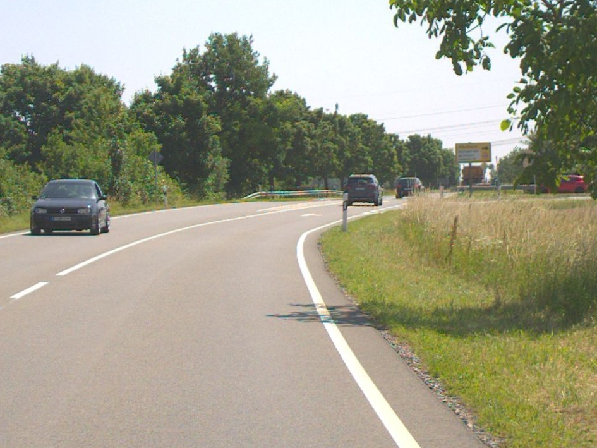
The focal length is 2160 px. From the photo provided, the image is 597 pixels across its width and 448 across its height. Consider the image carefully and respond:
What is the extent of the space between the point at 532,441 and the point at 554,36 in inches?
451

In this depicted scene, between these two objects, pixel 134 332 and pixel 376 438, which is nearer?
pixel 376 438

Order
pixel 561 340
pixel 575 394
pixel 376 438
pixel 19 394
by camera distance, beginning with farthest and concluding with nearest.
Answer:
pixel 561 340 > pixel 575 394 > pixel 19 394 > pixel 376 438

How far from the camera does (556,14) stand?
23.6 metres

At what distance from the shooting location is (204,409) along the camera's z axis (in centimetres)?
1400

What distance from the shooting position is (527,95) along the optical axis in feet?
84.1

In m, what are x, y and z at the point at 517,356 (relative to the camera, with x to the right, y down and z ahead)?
(1.90, 1.14, 18.87)

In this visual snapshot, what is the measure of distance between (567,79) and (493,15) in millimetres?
1210

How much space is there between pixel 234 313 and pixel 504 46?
5.05 m

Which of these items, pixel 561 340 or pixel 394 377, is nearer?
pixel 394 377

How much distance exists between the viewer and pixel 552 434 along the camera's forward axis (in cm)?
1282

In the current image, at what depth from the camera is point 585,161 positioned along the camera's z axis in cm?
2510

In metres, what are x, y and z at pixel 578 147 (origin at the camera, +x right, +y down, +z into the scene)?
(3.35, -0.91, 26.06)

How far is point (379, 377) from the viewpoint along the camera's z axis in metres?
16.2

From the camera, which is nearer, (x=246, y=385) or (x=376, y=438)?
(x=376, y=438)

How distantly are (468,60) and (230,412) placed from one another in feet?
42.8

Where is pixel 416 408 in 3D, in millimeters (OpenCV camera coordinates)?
(767, 1196, 14162)

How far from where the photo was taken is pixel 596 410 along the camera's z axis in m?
14.7

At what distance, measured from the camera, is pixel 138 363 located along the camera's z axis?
1727 cm

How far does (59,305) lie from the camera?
80.2 ft

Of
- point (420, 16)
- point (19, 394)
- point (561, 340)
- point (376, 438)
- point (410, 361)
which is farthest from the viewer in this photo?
point (420, 16)

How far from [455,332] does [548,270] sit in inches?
250

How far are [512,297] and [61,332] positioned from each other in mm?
8286
